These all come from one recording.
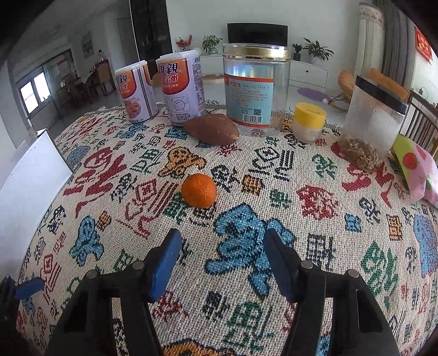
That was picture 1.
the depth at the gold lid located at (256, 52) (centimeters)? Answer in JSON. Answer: {"value_cm": 14.1}
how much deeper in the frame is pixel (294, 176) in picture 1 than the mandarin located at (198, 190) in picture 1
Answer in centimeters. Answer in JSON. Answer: {"value_cm": 3.6}
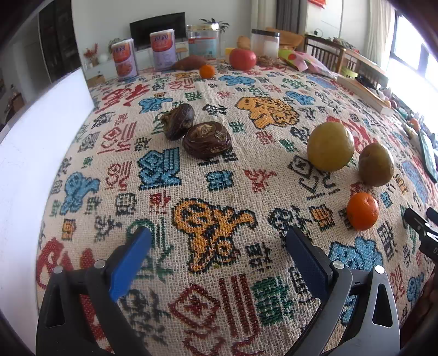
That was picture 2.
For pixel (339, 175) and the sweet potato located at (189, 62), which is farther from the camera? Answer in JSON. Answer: {"value": "sweet potato located at (189, 62)"}
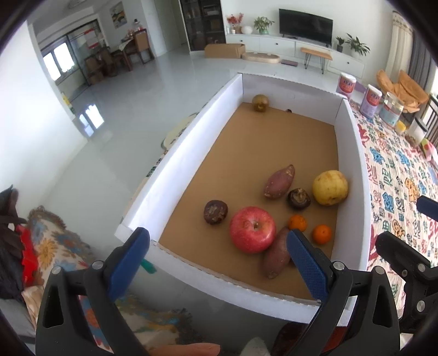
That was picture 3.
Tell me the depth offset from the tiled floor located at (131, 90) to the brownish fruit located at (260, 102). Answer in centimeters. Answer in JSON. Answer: {"value_cm": -164.0}
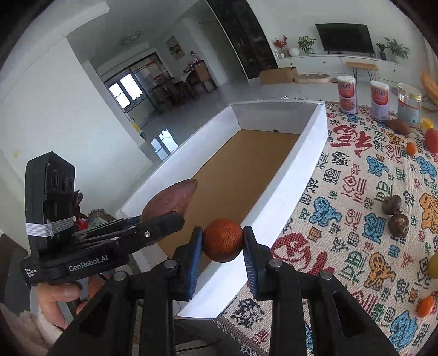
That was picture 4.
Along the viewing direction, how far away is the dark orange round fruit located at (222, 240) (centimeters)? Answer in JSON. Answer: {"value_cm": 10.9}
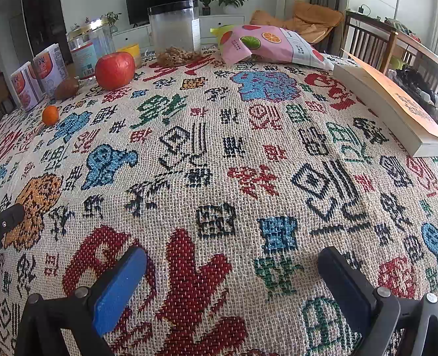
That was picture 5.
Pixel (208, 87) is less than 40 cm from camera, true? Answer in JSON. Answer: {"value": true}
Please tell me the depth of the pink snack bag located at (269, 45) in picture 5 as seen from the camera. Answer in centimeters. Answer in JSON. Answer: {"value_cm": 25.7}
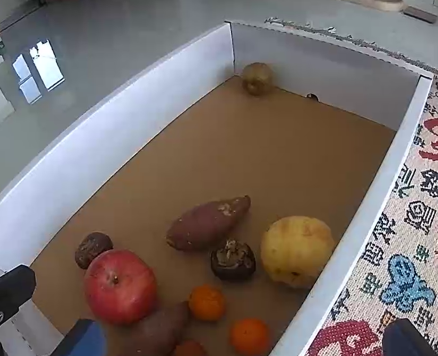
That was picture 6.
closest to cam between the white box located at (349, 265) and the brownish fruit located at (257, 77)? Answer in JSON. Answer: {"value": "white box"}
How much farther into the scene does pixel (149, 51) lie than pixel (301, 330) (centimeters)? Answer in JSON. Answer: {"value_cm": 175.3}
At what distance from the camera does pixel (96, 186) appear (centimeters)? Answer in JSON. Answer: {"value_cm": 38.5}
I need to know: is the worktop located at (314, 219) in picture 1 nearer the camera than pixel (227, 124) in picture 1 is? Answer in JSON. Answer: {"value": true}
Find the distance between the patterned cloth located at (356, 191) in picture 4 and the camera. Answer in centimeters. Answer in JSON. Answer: {"value_cm": 24.1}
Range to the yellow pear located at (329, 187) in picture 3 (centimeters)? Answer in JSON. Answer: {"value_cm": 22.1}
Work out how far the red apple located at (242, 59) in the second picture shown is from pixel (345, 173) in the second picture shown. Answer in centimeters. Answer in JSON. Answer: {"value_cm": 33.8}
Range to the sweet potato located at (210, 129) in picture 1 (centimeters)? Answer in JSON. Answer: {"value_cm": 19.0}
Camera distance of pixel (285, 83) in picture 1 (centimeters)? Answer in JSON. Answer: {"value_cm": 17.3}
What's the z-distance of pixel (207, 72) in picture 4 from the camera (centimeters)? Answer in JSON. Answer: {"value_cm": 349.7}
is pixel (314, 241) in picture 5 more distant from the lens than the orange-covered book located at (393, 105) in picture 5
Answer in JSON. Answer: {"value": false}
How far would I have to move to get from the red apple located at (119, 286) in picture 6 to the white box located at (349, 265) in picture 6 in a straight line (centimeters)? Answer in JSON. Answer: {"value_cm": 17.5}
